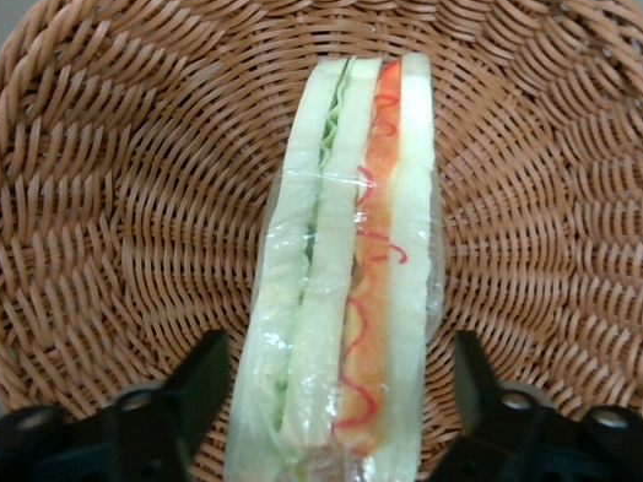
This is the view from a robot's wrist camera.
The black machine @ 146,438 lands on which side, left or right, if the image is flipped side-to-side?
right
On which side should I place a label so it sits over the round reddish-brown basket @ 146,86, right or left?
left
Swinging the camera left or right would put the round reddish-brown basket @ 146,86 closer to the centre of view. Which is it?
left
